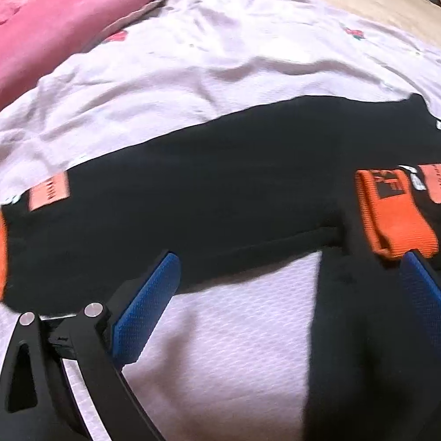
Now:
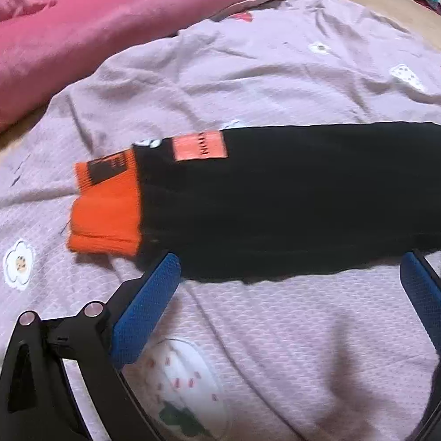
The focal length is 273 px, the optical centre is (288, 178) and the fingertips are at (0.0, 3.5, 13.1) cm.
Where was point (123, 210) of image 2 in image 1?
out of view
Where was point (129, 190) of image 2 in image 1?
[0, 246]
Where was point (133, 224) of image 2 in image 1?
[2, 274]
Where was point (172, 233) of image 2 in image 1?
[36, 277]
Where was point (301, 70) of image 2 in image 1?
[147, 81]
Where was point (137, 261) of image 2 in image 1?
[9, 304]
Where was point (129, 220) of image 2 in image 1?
[0, 271]
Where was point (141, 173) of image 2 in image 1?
[6, 229]
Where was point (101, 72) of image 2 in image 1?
out of view
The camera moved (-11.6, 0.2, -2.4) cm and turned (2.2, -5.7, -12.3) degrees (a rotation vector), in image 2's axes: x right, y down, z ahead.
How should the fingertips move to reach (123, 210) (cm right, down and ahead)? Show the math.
Same point in image 1: out of view, so can't triangulate
Depth ~ 15.0 cm
Right of the camera ~ -10.5 cm
Down from the camera ~ 2.0 cm
From the fingertips = (right, down, depth) - fingertips = (-10.5, 2.0, 15.0) - (0.0, 3.5, 13.1) = (-10.5, -1.5, 1.9) cm
Between the fingers? no
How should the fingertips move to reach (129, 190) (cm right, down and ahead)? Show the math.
Same point in image 1: (0, 246)
Lens distortion: too large to triangulate
Depth ~ 16.3 cm
Right of the camera ~ -10.8 cm
Down from the camera ~ 0.8 cm
From the fingertips = (right, down, depth) - fingertips = (-10.8, 0.8, 16.3) - (0.0, 3.5, 13.1) = (-10.8, -2.7, 3.2) cm
Between the fingers? no
